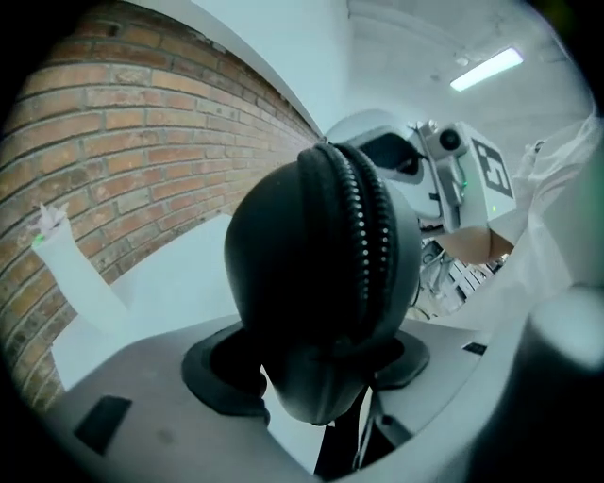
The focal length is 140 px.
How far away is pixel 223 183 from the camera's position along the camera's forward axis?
628mm

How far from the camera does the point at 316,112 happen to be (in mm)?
1060

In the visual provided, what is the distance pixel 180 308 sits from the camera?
9.89 inches

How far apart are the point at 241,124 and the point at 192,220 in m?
0.51

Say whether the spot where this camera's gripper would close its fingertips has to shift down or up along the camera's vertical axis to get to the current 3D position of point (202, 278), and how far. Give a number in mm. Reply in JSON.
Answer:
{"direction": "down", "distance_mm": 50}

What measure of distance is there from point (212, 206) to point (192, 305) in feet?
1.67

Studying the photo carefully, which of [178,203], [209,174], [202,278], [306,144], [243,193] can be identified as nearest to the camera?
[202,278]

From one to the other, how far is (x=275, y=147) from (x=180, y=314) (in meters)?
1.13

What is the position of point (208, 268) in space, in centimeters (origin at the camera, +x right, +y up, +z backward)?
(-28.4, -8.0, -36.7)

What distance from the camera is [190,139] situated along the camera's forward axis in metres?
0.36

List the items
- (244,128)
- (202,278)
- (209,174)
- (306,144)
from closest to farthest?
(202,278), (209,174), (244,128), (306,144)

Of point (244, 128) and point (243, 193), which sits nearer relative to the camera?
point (244, 128)

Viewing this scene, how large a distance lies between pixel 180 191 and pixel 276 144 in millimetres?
808

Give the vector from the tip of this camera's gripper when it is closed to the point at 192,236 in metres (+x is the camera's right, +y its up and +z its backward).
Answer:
(-0.427, 0.071, -0.343)

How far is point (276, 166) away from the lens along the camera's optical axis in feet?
3.62

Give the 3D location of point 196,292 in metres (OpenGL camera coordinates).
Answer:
(-0.272, -0.130, -0.297)

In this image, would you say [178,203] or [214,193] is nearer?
[178,203]

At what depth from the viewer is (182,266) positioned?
33.9 centimetres

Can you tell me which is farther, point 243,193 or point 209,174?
point 243,193

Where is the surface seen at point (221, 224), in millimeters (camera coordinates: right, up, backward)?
(-366, 75, -568)

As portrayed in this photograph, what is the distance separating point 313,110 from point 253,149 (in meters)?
0.74

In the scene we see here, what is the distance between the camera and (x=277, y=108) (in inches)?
29.58

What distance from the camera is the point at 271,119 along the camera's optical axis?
29.44 inches

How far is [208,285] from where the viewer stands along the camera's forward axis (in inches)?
12.82

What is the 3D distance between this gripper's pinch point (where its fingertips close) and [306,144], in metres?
1.97

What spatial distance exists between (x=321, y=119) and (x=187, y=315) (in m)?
1.87
